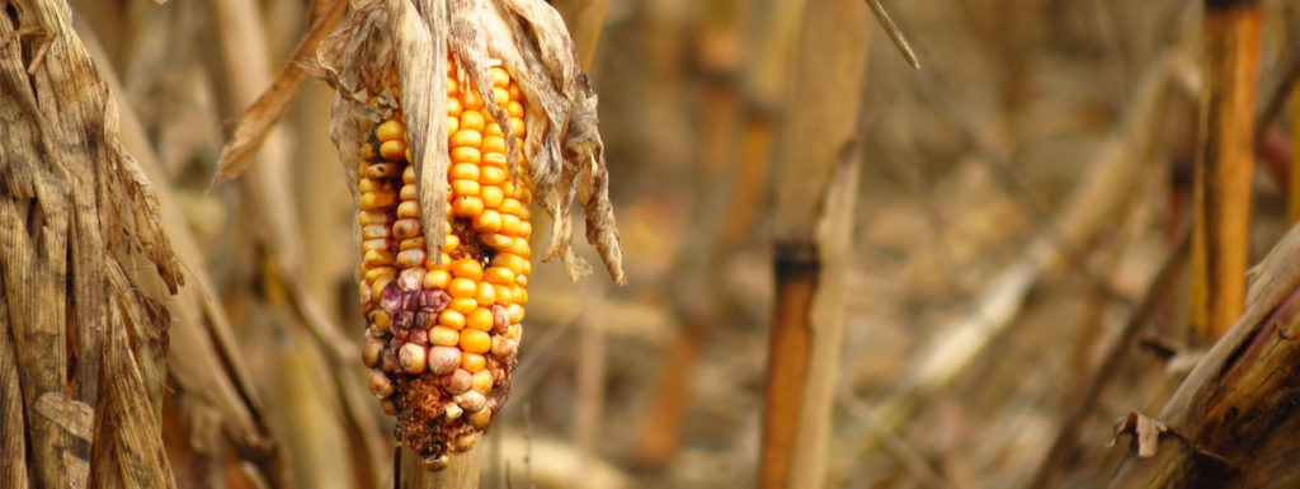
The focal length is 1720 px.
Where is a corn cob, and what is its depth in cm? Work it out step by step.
Pixel: (455, 287)
Endpoints: (432, 468), (455, 69)
Apparent span = √((455 − 432)² + (468 − 69)²) = 400 px
Real span ≈ 12.5 cm
Depth = focal length × real span ÷ apparent span = 1720 × 12.5 ÷ 400 = 53.8 cm
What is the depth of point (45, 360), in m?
0.60
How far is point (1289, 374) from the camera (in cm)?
63.2
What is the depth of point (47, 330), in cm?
59.9
